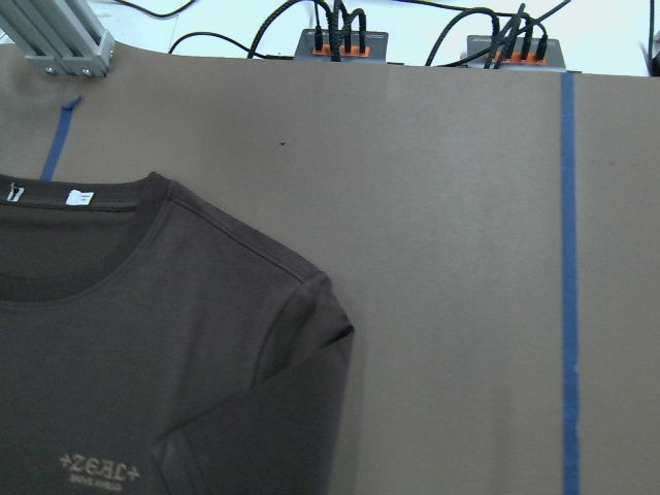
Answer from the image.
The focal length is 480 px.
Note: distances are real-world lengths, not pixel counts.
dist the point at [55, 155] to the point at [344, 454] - 32.4 cm
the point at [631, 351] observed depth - 31.0 cm
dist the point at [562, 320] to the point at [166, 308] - 27.3 cm
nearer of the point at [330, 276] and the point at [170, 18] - the point at [330, 276]
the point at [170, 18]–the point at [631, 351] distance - 56.9 cm
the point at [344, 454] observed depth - 30.4 cm
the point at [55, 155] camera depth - 38.8 cm
